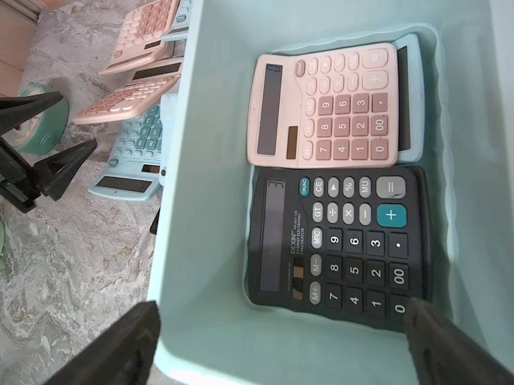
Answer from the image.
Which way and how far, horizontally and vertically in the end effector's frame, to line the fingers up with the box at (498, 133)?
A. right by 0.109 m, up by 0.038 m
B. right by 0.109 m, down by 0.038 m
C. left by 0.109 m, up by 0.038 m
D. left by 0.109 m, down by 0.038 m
A. right by 0.109 m, up by 0.038 m
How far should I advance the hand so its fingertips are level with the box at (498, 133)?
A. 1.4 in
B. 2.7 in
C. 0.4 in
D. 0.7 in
B. 2.7 in
